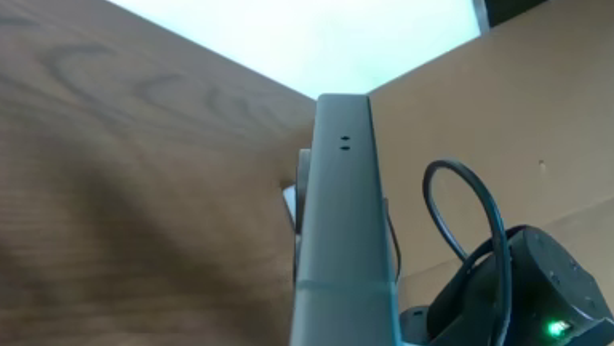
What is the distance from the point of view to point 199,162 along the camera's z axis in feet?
1.996

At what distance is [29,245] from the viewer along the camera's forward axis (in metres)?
0.365

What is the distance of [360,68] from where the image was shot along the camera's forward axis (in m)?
1.036

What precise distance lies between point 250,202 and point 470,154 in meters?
0.579

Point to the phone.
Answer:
(344, 292)

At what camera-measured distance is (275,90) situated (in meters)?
0.939

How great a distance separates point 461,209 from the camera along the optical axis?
41.87 inches

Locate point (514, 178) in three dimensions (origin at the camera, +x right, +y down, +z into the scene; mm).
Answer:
(420, 11, 1023)

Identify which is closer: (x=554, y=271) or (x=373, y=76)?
(x=554, y=271)

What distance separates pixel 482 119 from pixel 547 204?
0.218 meters

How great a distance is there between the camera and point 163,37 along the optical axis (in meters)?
0.664

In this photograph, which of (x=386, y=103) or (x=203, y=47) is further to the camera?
(x=386, y=103)

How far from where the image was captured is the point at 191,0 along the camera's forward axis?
0.648 m

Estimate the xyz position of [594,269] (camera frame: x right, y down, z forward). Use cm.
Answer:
(55.2, 18.5, 94.3)

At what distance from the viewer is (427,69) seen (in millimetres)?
1126

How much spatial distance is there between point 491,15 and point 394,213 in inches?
18.02

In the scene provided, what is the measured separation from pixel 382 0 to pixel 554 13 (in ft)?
1.385

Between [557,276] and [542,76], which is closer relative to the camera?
[557,276]
